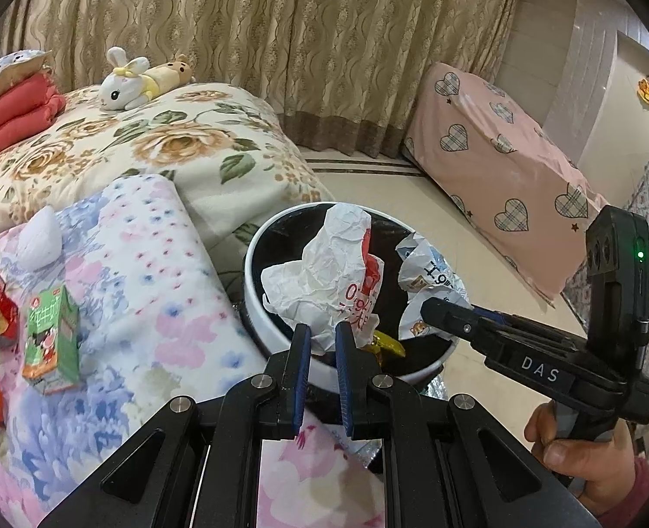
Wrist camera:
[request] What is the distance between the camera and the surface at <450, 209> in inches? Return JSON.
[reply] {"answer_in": 59.3}
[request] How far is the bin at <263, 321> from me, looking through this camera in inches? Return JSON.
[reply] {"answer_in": 6.7}
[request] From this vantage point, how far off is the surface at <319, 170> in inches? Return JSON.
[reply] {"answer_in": 58.2}
